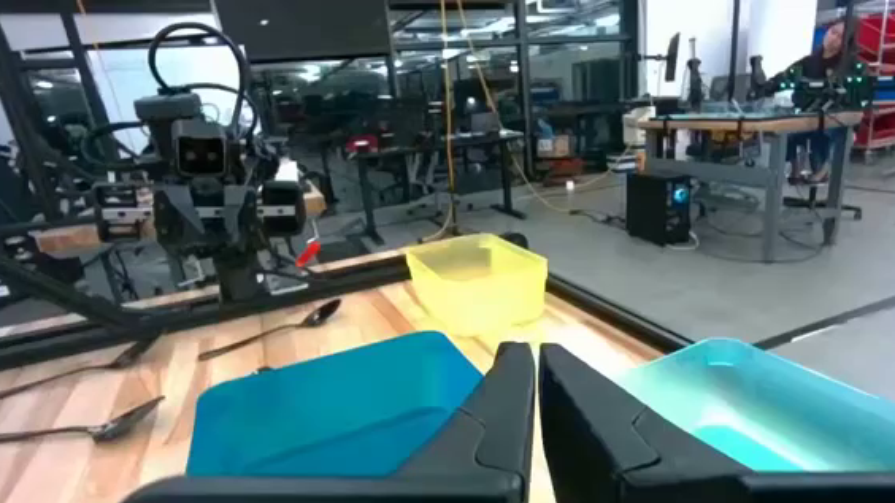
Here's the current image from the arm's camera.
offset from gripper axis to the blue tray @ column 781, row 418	right by 18.4 centimeters, down by 15.2 centimeters
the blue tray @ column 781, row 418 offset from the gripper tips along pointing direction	20.0 centimeters
